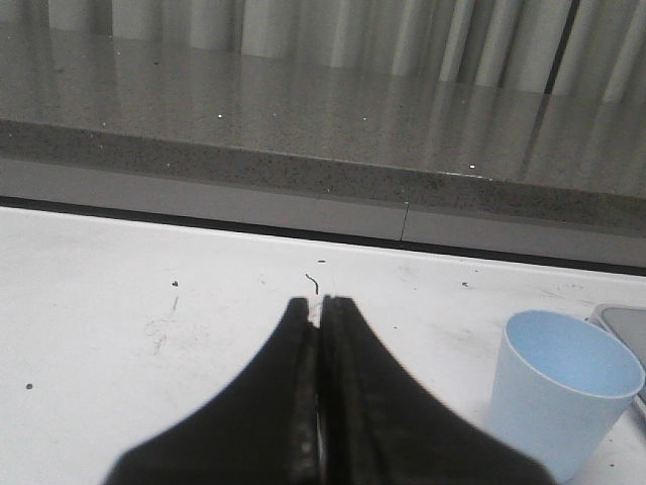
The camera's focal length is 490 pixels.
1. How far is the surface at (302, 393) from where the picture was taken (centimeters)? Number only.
8.1
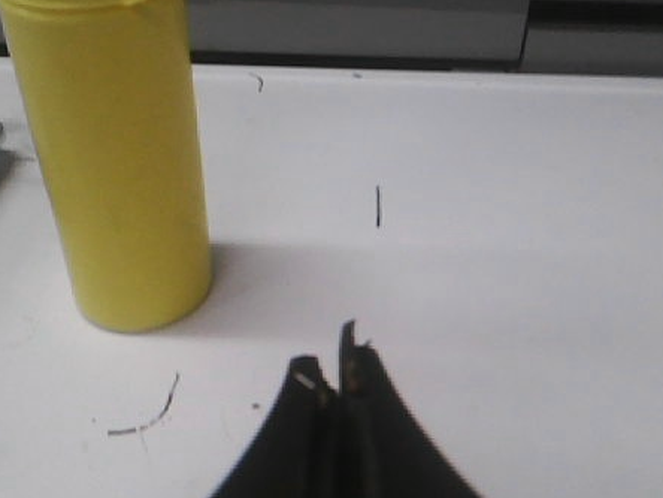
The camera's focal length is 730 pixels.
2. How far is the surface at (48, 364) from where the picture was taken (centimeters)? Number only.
30.8
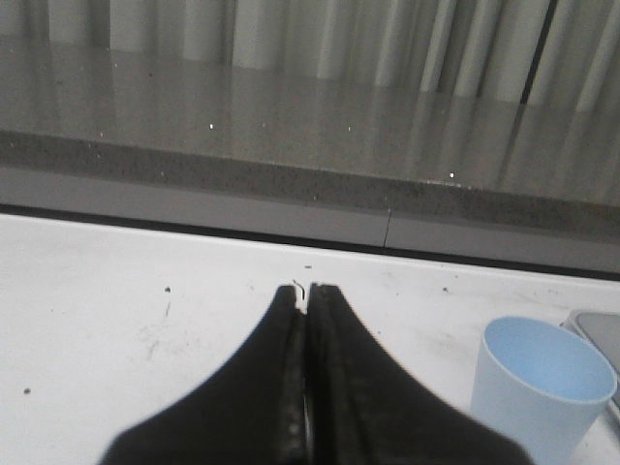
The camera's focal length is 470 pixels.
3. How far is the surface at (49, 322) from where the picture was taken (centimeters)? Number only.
38.4
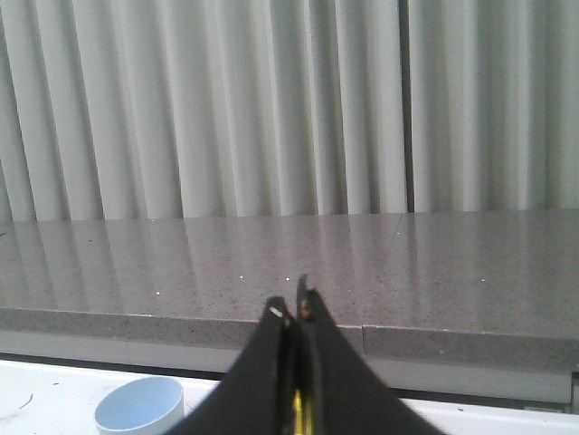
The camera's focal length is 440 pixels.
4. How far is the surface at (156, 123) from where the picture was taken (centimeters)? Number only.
133.0
